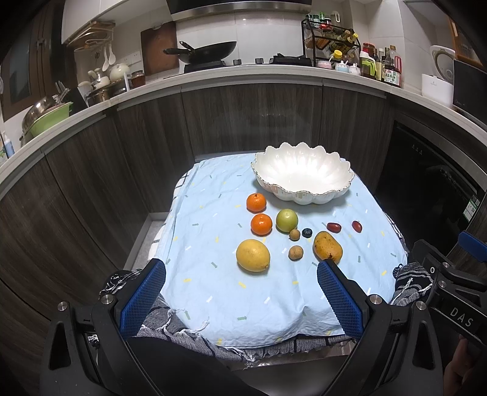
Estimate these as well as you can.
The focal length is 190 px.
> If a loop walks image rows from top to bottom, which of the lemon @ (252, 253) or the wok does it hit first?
the wok
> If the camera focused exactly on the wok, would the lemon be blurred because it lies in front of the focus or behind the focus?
in front of the focus
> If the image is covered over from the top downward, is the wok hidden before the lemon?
yes
